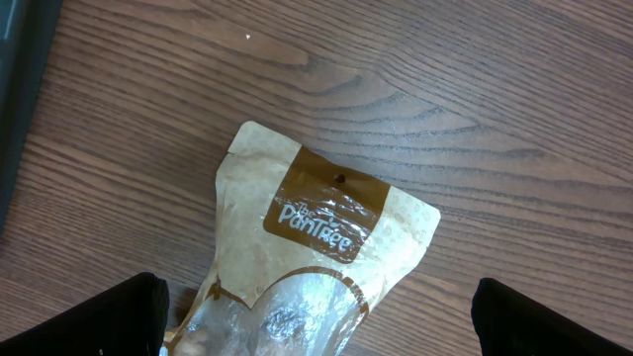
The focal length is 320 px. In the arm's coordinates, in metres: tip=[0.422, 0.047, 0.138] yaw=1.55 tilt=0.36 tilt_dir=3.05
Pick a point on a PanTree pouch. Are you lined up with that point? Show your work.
PanTree pouch: at (323, 232)
Going straight down, the gripper lands at: (311, 212)
Offset right in the picture ≈ 0.008 m
Offset up in the picture ≈ -0.015 m
Picture right, in the arm's axes = (cos(yaw), sin(yaw)) = (cos(1.55), sin(1.55)) = (0.021, 1.000)
Picture up, in the arm's axes = (-sin(yaw), cos(yaw)) = (-1.000, 0.021)
Move = offset right × picture right + offset up × picture up = 0.008 × (0.021, 1.000) + (-0.015) × (-1.000, 0.021) = (0.015, 0.008) m
New position = tip + move = (0.422, 0.047) + (0.015, 0.008) = (0.437, 0.055) m
Length of the move = √(0.015² + 0.008²) = 0.017 m
Lined up (within 0.02 m)? 0.017 < 0.02, so yes
